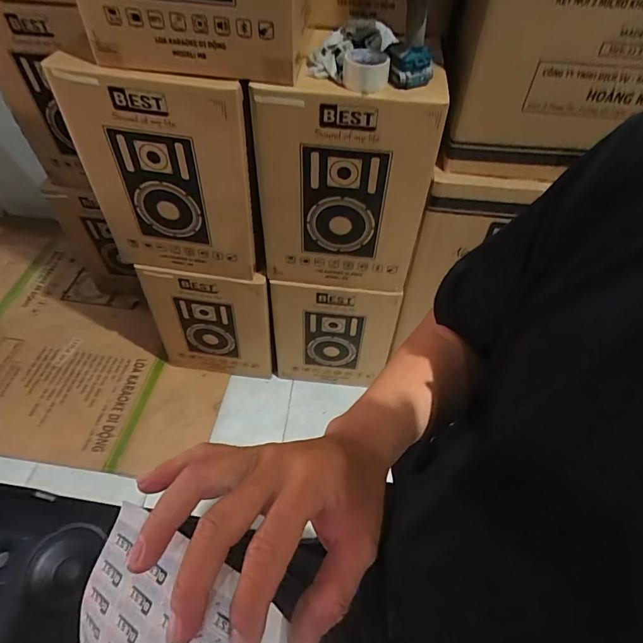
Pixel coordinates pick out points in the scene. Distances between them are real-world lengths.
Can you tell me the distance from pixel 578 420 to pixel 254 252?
0.995 m

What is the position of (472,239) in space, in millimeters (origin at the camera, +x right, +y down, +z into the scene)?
(398, -217, 1128)

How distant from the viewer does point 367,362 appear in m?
1.498

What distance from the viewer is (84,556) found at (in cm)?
84.0

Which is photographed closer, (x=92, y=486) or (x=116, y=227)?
(x=116, y=227)

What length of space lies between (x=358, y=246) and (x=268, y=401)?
0.776 metres

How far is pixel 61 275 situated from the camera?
188.6cm

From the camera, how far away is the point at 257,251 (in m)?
1.186

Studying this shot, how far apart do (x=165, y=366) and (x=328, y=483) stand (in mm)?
1545

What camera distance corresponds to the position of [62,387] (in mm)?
1599

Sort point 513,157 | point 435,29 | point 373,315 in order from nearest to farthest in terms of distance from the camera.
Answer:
point 435,29 → point 513,157 → point 373,315

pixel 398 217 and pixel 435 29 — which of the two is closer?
pixel 435 29

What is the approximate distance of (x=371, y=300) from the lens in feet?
4.142

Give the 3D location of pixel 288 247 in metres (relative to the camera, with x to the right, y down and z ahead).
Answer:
(-0.091, -0.206, 1.198)

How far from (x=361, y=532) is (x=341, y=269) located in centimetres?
97.1

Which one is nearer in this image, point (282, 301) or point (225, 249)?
point (225, 249)

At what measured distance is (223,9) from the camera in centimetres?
71.4

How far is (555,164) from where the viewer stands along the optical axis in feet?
3.229

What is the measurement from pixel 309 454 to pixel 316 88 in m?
0.784

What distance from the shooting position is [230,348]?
1534mm

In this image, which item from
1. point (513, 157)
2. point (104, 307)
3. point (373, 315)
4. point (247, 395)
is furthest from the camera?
point (104, 307)

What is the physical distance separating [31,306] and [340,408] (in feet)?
4.531

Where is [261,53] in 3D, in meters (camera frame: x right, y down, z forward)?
(-0.110, -0.487, 0.778)
